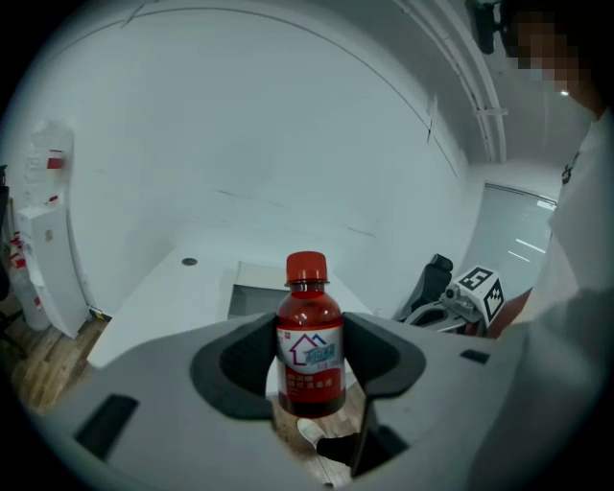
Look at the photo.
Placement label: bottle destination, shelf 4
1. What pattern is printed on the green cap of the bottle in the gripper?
The cap of the bottle in the gripper is red rather than green, and no printed pattern is apparent on it.
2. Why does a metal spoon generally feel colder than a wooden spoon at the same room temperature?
Metal conducts heat away from the hand more rapidly than wood does.
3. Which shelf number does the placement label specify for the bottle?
Shelf 4
4. I'd like to know how much farther the point at (246,233) is than the bottle near (311,345) from where the camera is. [centimetres] Leave out the unit.
54.4
5. Length of the straight line joining the point at (194,348) and the bottle near (311,345)? [centimetres] Leave out the unit.
5.8
6. What is the Euclidean distance between the point at (385,284) and the point at (189,218)? [centimetres] Leave out the unit.
145.0
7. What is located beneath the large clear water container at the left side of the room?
A white dispenser-like unit is beneath the large clear water container.
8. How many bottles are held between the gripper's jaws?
One bottle
